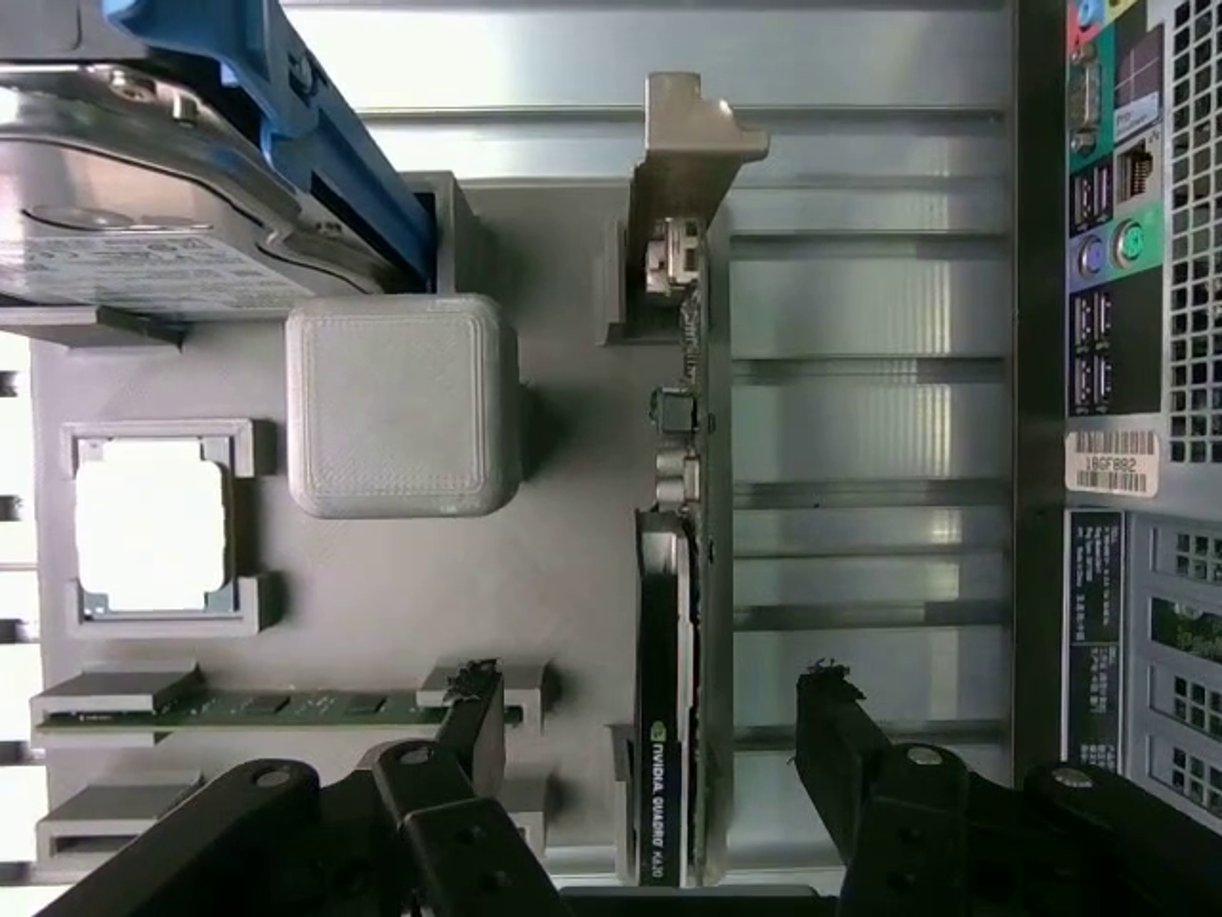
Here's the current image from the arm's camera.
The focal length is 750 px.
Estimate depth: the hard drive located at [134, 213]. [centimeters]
12.3 cm.
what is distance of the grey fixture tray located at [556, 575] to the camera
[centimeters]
23.7 cm.
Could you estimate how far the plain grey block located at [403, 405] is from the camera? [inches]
3.7 in.
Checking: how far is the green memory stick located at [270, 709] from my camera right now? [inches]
8.5 in.
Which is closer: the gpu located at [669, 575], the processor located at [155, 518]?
The gpu.
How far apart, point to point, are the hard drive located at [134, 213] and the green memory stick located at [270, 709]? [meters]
0.147 m.
